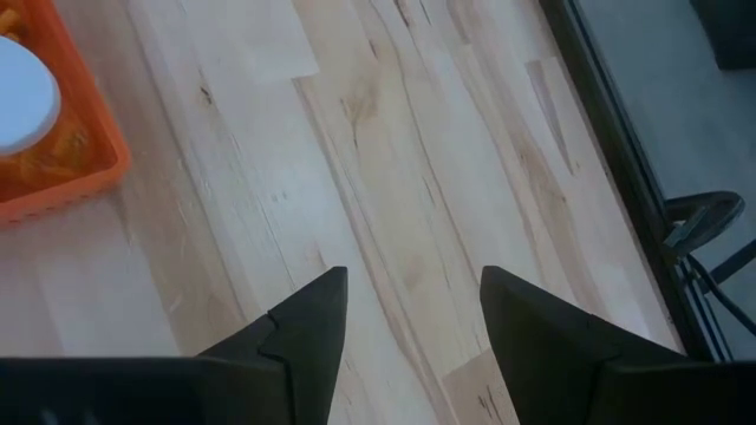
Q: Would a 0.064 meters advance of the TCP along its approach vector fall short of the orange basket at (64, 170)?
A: No.
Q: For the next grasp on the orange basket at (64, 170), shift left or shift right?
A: Left.
